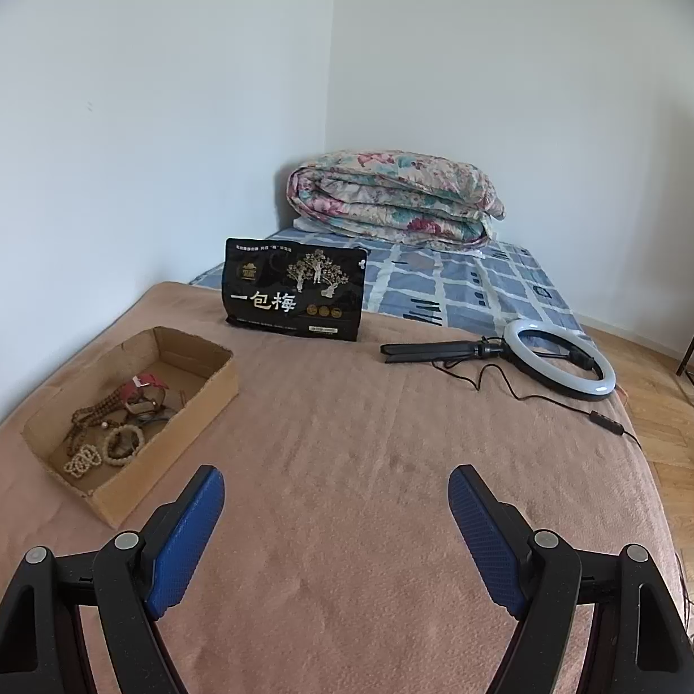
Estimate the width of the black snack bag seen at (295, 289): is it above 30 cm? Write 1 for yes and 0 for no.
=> 0
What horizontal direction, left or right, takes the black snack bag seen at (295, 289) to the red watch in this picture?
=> left
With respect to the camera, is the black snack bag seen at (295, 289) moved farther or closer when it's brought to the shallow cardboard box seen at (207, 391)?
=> closer
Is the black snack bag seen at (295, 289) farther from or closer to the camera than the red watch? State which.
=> farther
